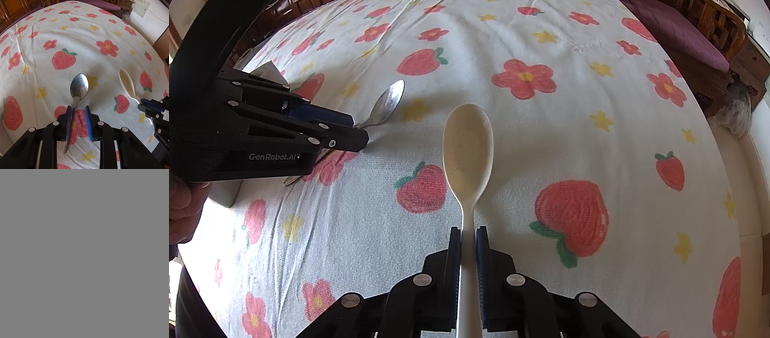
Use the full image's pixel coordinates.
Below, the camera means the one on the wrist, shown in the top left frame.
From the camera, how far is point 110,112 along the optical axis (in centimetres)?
12.9

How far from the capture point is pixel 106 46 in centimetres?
17.1

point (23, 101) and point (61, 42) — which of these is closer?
point (23, 101)

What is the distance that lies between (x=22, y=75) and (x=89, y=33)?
0.193m

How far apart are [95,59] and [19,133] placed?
22.4cm

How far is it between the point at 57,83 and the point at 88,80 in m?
0.055

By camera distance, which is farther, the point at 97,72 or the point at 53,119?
the point at 97,72

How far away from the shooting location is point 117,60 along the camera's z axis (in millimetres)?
161

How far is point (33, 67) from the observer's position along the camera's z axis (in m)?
0.143

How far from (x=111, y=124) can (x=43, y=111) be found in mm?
121

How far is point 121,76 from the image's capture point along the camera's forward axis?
0.442 feet

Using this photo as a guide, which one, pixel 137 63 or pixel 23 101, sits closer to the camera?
pixel 23 101

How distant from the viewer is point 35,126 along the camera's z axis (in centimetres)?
11.1

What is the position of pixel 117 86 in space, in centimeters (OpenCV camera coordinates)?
(6.2, 0.4, 14.4)

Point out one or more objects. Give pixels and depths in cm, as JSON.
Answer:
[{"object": "strawberry-print cloth", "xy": [55, 43], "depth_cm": 16.5}]

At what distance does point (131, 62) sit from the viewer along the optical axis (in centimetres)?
16.5

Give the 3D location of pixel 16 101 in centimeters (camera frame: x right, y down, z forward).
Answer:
(-14.0, 3.3, 11.9)

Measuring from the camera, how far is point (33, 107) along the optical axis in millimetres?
120
